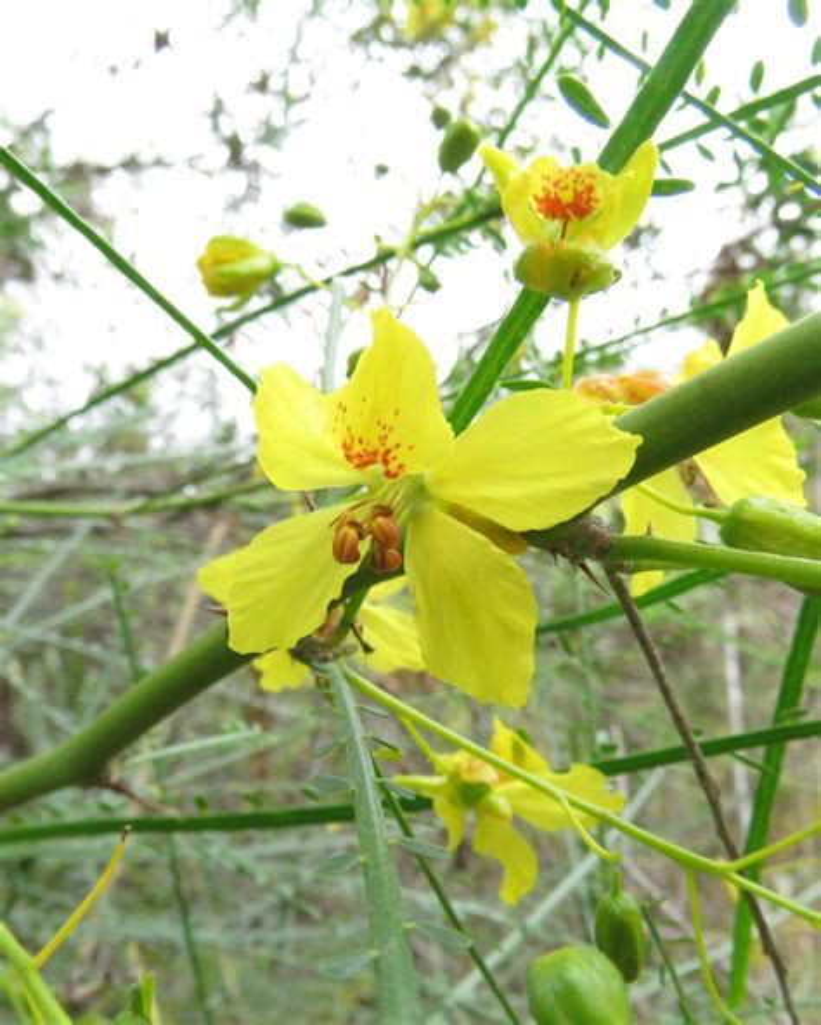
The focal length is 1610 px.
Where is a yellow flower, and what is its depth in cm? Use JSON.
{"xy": [416, 508], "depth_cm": 10.4}
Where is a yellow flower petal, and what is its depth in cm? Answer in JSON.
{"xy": [534, 461], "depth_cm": 9.5}
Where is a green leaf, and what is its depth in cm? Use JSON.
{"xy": [442, 935], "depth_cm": 8.8}
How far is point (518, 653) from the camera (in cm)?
10.1
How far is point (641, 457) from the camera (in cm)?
9.1
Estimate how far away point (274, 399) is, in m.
0.10
